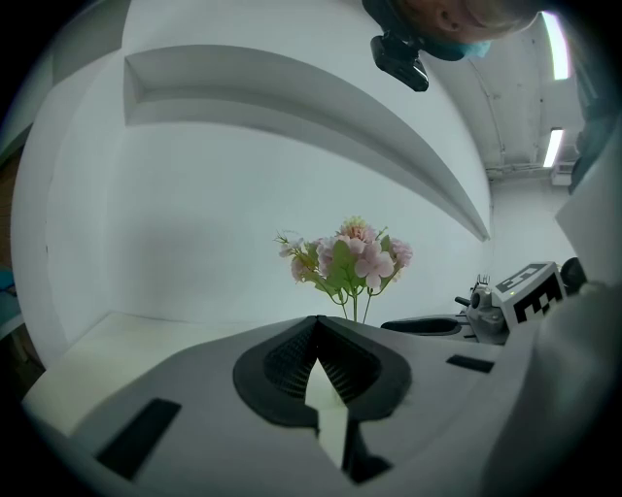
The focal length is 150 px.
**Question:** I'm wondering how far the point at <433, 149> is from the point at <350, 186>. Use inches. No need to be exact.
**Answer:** approx. 19 inches

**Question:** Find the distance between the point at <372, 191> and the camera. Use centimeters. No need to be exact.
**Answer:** approx. 52 centimeters

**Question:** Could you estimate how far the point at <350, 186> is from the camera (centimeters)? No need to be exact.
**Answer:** approx. 47 centimeters

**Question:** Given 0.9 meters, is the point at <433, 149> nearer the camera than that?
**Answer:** yes

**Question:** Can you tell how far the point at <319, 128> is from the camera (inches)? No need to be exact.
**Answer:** approx. 16 inches

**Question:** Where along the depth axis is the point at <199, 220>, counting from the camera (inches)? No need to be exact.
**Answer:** approx. 12 inches

